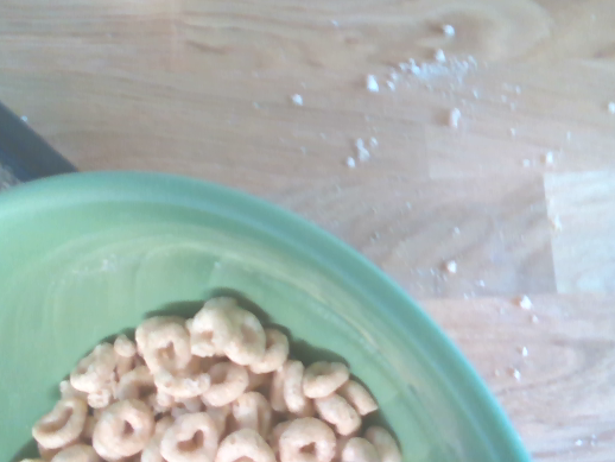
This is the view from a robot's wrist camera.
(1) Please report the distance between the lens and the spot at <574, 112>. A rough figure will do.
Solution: Approximately 30 cm.
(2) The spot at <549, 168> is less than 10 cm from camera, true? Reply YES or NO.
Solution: NO
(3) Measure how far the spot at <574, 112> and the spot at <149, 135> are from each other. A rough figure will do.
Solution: My estimate is 17 cm.
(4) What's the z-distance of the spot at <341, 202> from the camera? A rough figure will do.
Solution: Close to 29 cm.
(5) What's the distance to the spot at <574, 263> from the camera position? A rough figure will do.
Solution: It's roughly 29 cm from the lens.
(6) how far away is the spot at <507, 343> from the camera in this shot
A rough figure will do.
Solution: I'd say 28 cm.
